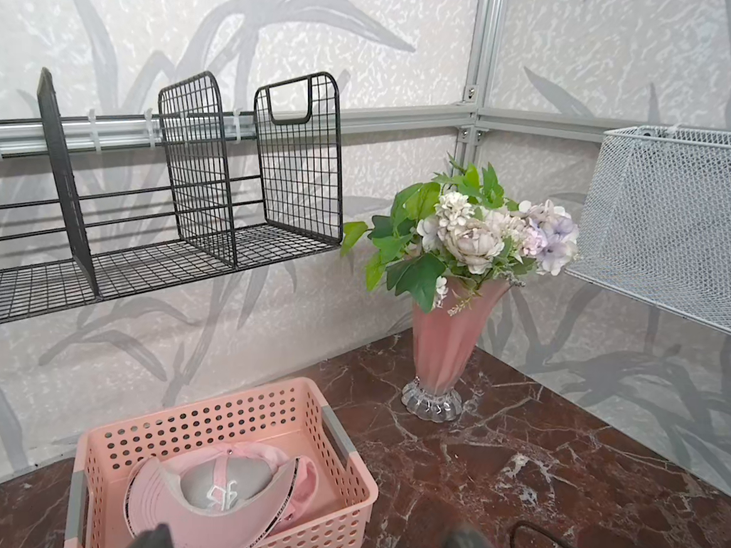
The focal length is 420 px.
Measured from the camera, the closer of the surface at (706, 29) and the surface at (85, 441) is the surface at (85, 441).
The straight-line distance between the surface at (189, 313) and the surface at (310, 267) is 221 millimeters.
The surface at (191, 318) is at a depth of 613 millimeters.
